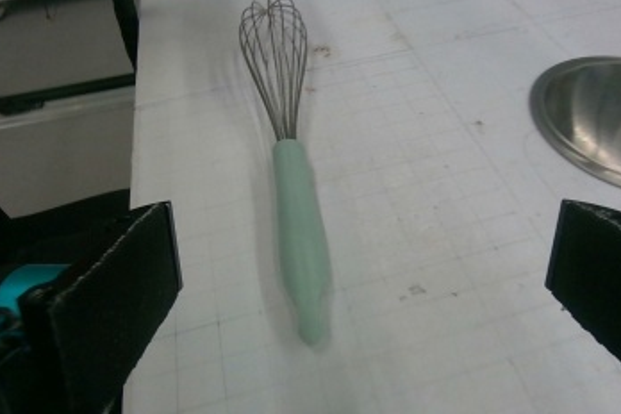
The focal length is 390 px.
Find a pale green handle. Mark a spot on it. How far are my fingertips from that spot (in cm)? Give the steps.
Where the fingertips would meet: pixel (351, 222), depth ≈ 11.2 cm
Pale green handle: pixel (304, 250), depth ≈ 21.5 cm
Forward = object depth − fingertip depth = 21.5 − 11.2 = 10.3 cm
Right of the fingertips ≈ -1.8 cm
Down from the fingertips ≈ 2.2 cm
Distance = √(forward² + right² + down²) = √(10.3² + (-1.8)² + 2.2²) = 10.7 cm
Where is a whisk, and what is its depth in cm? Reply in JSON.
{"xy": [272, 27], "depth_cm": 38.4}
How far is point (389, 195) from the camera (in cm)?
25.7
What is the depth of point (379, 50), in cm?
35.3
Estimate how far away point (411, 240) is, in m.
0.237
